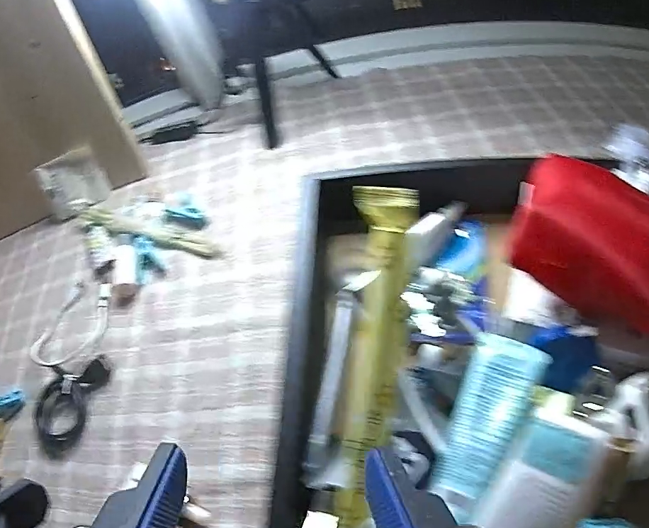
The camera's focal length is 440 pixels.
greater camera distance (the spot at pixel <591, 78>, the spot at pixel <450, 379>): the spot at pixel <591, 78>
which nearer the spot at pixel <347, 322> or the spot at pixel <312, 104>: the spot at pixel <347, 322>
distance camera to the spot at pixel <528, 492>: 14.4cm
the spot at pixel <441, 100> camera distance: 44.0cm
true distance the spot at pixel <591, 78> to the spot at pixel <540, 59>: 7.0cm
